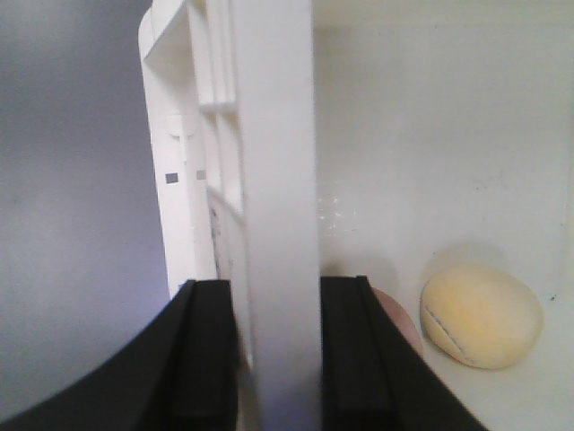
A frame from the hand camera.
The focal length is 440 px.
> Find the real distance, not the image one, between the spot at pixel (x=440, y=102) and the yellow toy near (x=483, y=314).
I get 15.9 cm.
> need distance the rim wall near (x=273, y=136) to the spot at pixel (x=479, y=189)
~33.7 cm
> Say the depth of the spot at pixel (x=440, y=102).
Around 34.5 cm.
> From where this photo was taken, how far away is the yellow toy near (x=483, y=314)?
Somewhere near 30.4 cm.
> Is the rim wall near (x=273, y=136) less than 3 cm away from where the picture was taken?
nope
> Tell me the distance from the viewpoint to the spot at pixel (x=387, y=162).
I'd estimate 34.6 cm.
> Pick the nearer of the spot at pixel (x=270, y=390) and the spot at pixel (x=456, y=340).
Going with the spot at pixel (x=270, y=390).
